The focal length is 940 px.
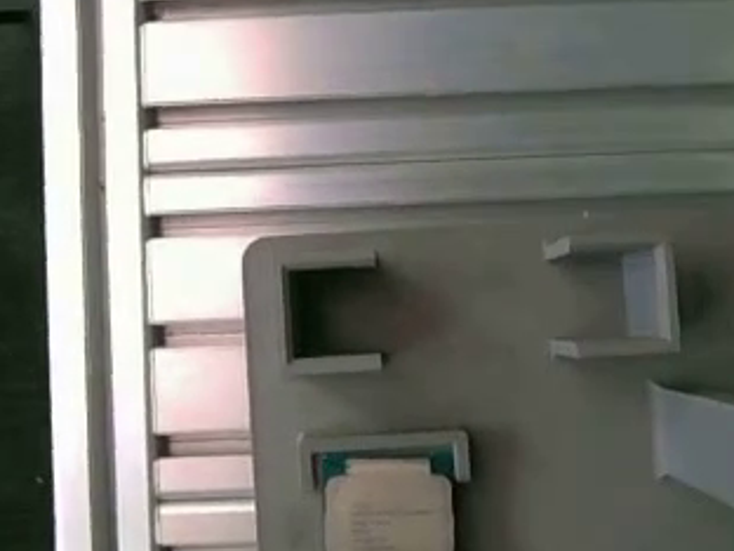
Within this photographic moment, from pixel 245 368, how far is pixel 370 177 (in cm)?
8.2

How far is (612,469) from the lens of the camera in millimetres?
331

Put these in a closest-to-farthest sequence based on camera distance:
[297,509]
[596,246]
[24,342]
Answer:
[596,246] → [297,509] → [24,342]

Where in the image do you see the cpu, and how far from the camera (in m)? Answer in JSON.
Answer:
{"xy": [386, 530], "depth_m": 0.314}

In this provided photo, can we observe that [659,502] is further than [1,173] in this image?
No

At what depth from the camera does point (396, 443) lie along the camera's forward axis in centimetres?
31.9

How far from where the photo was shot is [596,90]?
1.124 ft

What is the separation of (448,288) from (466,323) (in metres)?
0.01

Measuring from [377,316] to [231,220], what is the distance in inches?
2.54

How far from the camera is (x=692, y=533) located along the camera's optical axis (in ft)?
1.08

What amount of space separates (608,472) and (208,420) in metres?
0.14

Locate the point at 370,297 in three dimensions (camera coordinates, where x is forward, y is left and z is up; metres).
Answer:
(0.333, -0.001, -0.008)

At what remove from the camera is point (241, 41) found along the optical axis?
1.122ft

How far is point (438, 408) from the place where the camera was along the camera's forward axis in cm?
33.1

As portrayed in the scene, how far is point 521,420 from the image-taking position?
331 mm

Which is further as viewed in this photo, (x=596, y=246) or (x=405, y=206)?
(x=405, y=206)

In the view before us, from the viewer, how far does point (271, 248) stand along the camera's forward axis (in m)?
0.33

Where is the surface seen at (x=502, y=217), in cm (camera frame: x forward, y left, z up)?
(34.1, -4.9, 2.1)
